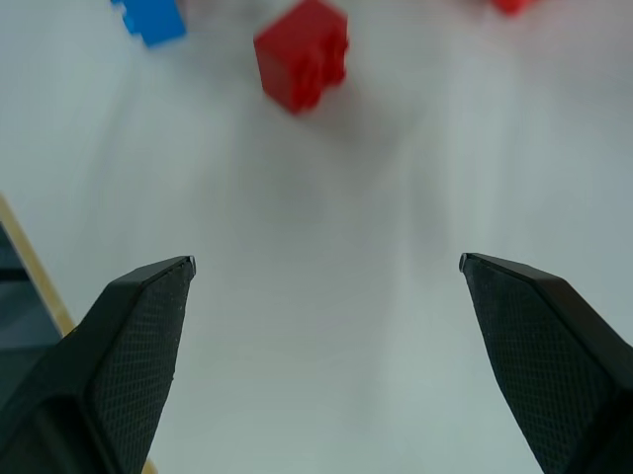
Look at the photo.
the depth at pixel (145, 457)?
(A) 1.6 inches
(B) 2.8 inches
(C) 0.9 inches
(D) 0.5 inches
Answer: B
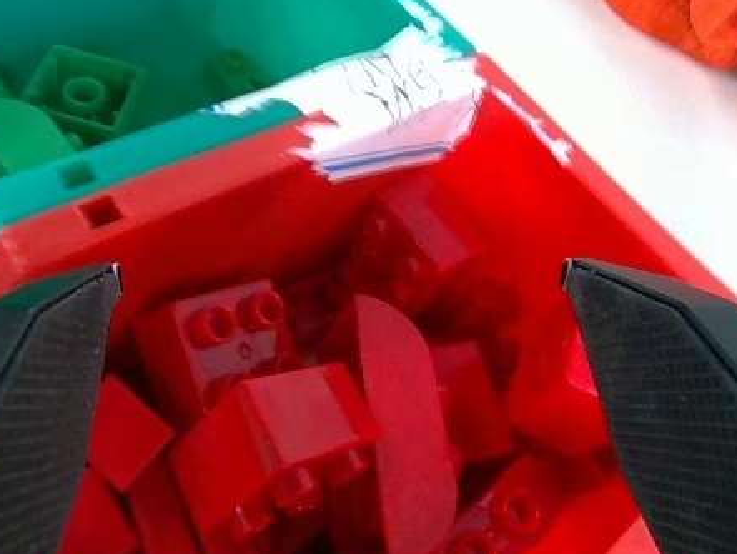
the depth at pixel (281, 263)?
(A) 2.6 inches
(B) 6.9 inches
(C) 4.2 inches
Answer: B
